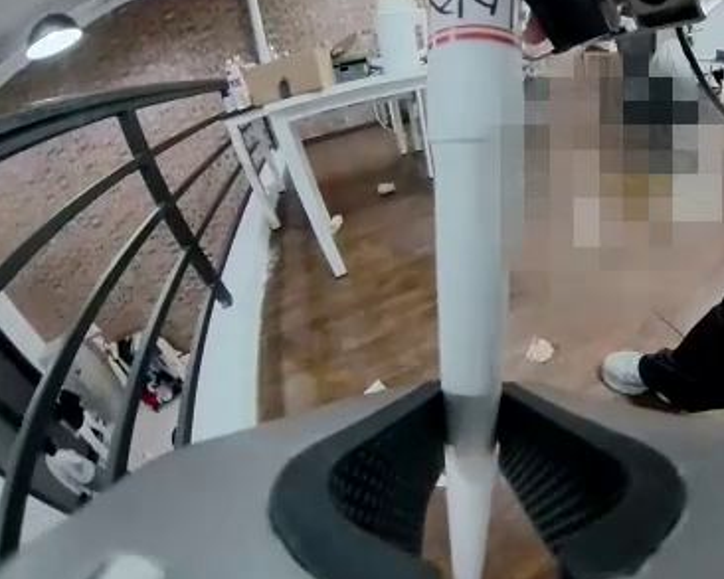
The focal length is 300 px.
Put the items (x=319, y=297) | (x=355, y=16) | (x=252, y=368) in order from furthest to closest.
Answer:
1. (x=355, y=16)
2. (x=319, y=297)
3. (x=252, y=368)

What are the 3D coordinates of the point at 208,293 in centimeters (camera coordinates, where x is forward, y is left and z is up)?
(120.3, 59.8, -2.7)

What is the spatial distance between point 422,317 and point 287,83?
36.24 inches

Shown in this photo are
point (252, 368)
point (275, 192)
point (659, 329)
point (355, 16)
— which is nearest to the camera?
point (659, 329)

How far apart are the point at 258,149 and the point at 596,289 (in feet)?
8.66

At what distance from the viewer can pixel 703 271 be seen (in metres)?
0.68

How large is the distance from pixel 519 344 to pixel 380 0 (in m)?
1.48

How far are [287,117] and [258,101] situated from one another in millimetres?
113

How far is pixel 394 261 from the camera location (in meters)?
1.37

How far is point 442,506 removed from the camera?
634 mm

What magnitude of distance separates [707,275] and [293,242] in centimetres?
206.6

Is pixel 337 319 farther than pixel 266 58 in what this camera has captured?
No

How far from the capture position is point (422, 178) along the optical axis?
1987 mm

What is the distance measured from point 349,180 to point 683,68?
252.0 centimetres

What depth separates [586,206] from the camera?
1.22 metres

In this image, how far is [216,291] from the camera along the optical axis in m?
1.25

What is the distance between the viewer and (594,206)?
1204mm

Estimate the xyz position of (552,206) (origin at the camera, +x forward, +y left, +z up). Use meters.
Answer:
(1.312, -0.987, 0.425)

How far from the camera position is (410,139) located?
274.3cm

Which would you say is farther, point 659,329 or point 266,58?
point 266,58

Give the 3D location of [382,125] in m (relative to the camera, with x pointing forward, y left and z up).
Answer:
(3.496, -0.168, 2.066)

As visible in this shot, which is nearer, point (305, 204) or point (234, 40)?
point (305, 204)

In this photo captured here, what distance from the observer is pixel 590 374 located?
686 millimetres
